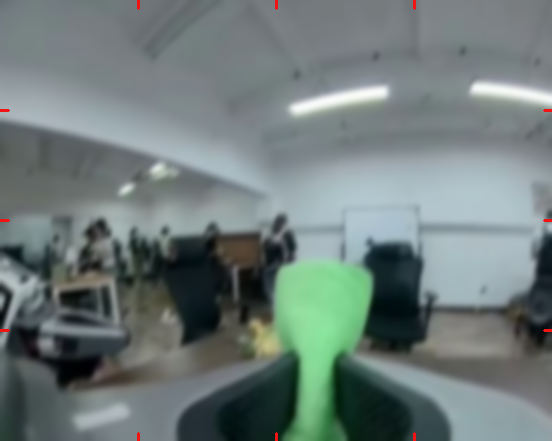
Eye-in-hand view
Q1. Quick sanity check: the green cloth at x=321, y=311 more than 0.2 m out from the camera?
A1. no

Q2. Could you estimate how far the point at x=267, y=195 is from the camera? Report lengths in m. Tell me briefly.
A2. Close to 4.01 m.

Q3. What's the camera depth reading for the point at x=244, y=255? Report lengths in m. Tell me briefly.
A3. Looks like 4.51 m.

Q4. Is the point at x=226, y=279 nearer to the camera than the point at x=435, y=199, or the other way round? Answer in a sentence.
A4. The point at x=435, y=199 is nearer the lens.

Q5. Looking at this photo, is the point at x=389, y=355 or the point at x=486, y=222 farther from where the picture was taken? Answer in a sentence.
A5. I think the point at x=486, y=222.

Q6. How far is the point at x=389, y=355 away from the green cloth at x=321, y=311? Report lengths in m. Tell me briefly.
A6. Approximately 0.60 m.

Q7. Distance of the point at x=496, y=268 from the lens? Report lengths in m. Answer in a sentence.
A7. The camera is 1.88 m from the point at x=496, y=268.

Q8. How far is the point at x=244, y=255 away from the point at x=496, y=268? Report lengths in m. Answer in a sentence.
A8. It's about 4.94 m.

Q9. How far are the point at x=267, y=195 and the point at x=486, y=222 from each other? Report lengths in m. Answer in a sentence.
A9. I get 3.93 m.

